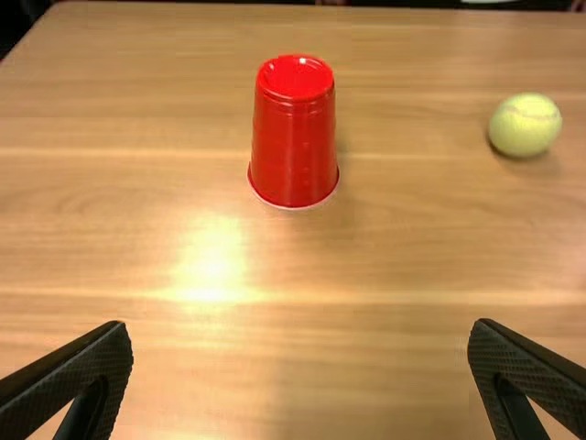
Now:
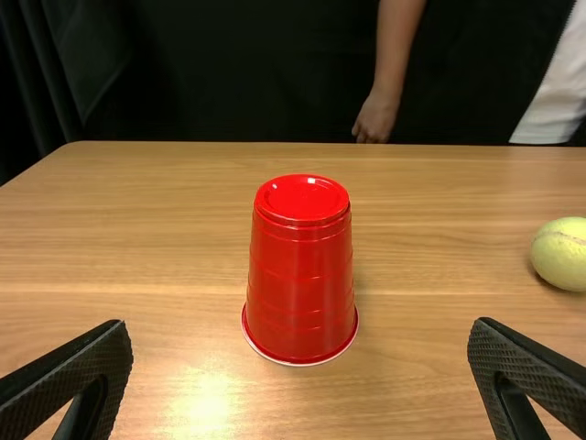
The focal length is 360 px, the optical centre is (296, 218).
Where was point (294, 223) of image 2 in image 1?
[288, 100]
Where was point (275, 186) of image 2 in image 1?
[272, 66]
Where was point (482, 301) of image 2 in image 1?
[440, 163]
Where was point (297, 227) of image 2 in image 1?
[290, 103]
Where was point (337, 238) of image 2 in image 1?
[323, 112]
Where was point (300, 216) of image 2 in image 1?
[293, 94]
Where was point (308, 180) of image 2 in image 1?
[299, 60]
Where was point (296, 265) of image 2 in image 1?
[290, 134]
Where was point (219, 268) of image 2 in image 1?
[226, 134]
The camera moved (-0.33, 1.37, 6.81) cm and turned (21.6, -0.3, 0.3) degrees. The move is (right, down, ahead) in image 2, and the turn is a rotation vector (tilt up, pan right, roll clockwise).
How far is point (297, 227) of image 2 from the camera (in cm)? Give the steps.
In image 1: (290, 103)
Lens distortion: small
Corrected for the turn = (290, 103) rotated by (-21.6, 0.3, -0.3) degrees = (292, 242)
Parallax in y = 242 − 227 = 15 px
Pixels from centre = 242 − 218 = 24 px
Depth = (focal length × move down − pixels from centre × move ahead) ÷ parallax = (360 × 1.37 − 24 × 6.81) ÷ 15 = (493.2 − 163.44) ÷ 15 = 329.76 ÷ 15 = 22.0 cm
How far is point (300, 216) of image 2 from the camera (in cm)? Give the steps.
In image 1: (293, 94)
Lens distortion: small
Corrected for the turn = (293, 94) rotated by (-21.6, 0.3, -0.3) degrees = (295, 234)
Parallax in y = 234 − 216 = 18 px
Pixels from centre = 234 − 218 = 16 px
Depth = (focal length × move down − pixels from centre × move ahead) ÷ parallax = (360 × 1.37 − 16 × 6.81) ÷ 18 = (493.2 − 108.96) ÷ 18 = 384.24 ÷ 18 = 21.3 cm
